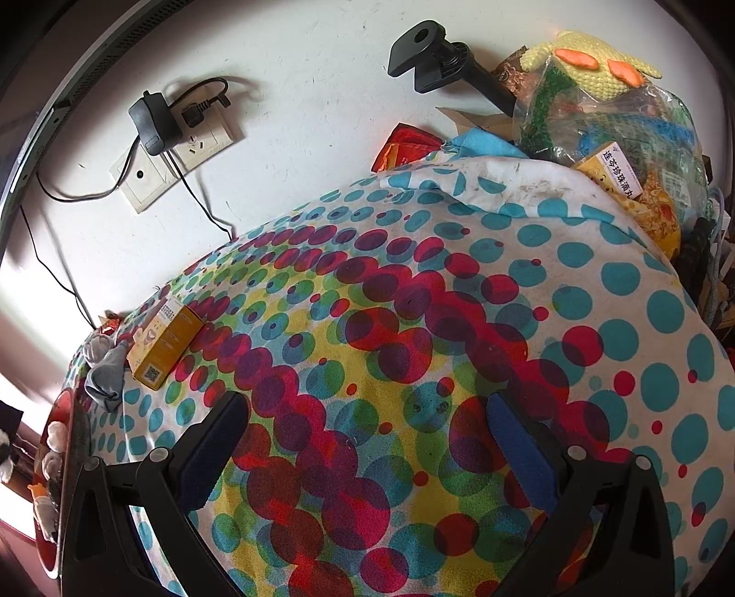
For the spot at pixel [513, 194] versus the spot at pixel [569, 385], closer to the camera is the spot at pixel [569, 385].
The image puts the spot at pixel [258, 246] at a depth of 0.302 m.
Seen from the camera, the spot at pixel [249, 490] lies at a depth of 0.122 m.
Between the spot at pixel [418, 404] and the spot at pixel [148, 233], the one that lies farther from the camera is the spot at pixel [148, 233].
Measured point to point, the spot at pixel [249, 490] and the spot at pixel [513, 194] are 0.264 m apart.
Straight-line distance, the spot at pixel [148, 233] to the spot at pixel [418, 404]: 0.409 m.
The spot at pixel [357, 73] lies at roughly 0.235 m from the camera.
